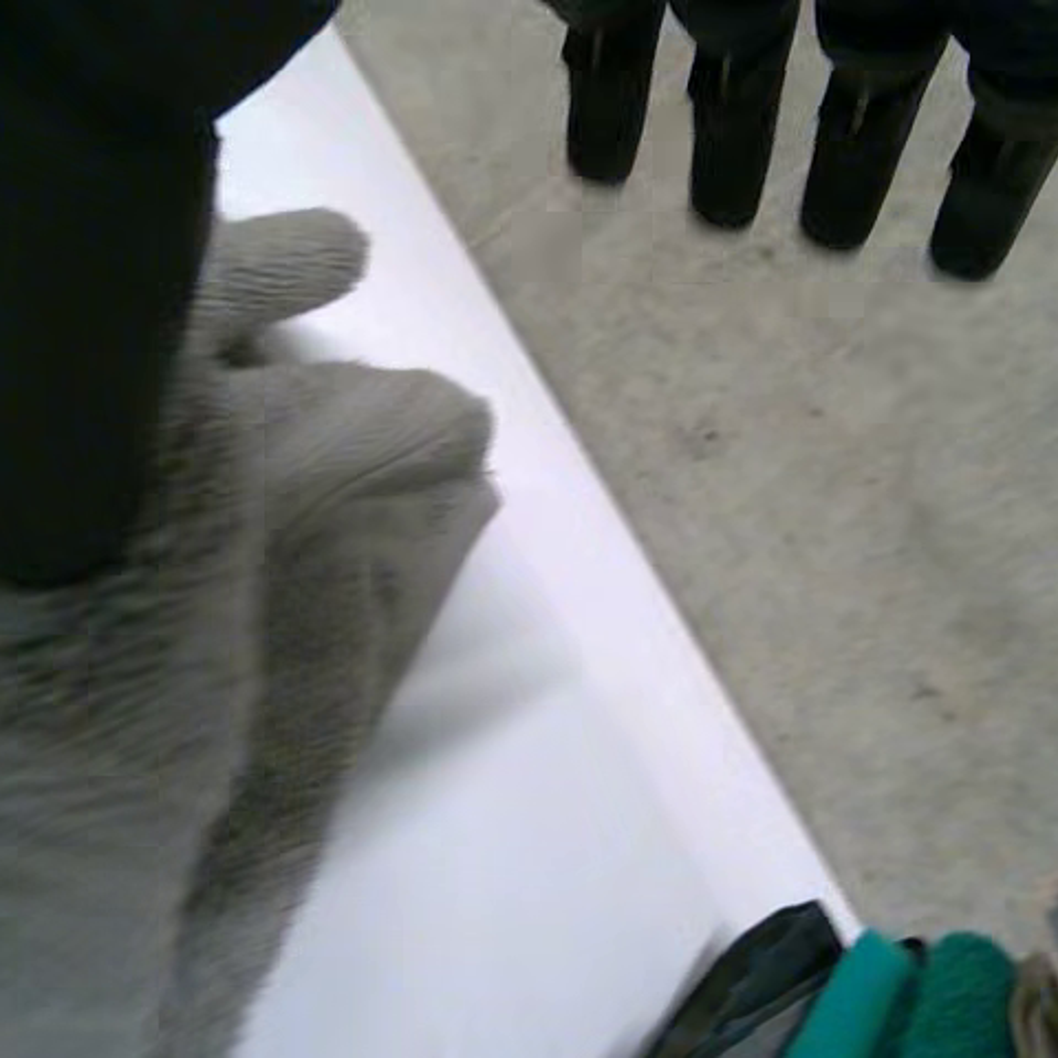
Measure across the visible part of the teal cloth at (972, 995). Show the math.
Actual span ≈ 2.4 cm
Edges: (915, 995), (1010, 995)
Span in the image = 1010 − 915 = 95 px
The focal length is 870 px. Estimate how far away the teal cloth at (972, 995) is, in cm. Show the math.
Distance = focal length × actual span / span in the image = 870 × 2.4 / 95 = 22.0 cm
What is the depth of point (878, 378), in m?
0.52
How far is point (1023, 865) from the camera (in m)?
0.49
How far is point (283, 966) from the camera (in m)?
0.19
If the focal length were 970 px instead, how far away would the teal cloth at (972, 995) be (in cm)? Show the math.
Distance = focal length × actual span / span in the image = 970 × 2.4 / 95 = 24.5 cm
